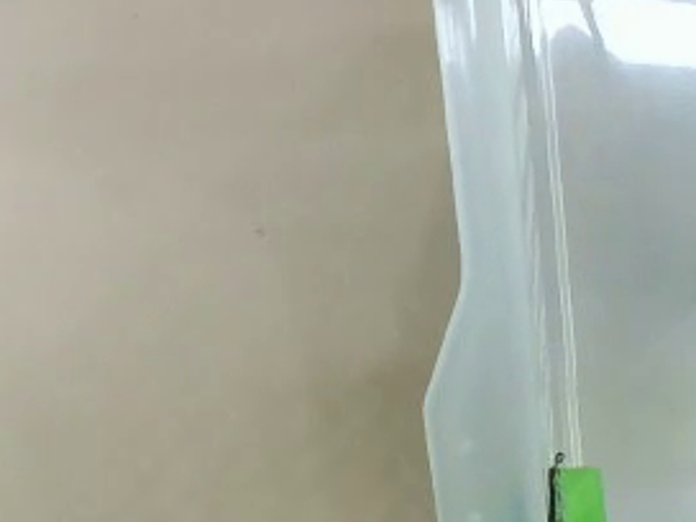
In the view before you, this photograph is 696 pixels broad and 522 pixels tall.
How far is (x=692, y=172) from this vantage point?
0.574 ft

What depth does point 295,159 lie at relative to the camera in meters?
0.191

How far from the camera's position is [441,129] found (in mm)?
183

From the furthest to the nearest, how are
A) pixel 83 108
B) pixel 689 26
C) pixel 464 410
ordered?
pixel 83 108
pixel 689 26
pixel 464 410

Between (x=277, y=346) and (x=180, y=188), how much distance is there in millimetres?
40

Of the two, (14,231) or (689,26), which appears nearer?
(689,26)

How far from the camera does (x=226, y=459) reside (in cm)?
21.4

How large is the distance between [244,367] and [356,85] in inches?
2.65

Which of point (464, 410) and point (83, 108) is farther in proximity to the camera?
point (83, 108)

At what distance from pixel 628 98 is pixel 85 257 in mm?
123

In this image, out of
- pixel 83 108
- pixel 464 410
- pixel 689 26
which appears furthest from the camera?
pixel 83 108

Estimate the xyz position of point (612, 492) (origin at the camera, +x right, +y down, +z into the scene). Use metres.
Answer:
(0.058, 0.052, 0.197)

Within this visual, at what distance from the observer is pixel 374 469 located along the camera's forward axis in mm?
207

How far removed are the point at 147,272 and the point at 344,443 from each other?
0.191ft

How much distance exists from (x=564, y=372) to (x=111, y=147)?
0.109 meters

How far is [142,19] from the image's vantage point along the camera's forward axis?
7.42 inches

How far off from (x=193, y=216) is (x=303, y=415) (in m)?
0.051

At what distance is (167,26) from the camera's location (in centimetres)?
18.8

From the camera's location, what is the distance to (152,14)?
7.40 inches

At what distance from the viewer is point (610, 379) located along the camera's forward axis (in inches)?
7.48

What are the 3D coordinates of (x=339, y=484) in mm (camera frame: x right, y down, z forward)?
(-3, 51, 211)

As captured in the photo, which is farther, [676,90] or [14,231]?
[14,231]

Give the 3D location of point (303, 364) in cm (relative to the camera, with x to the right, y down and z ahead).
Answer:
(-1.0, 2.3, 20.3)
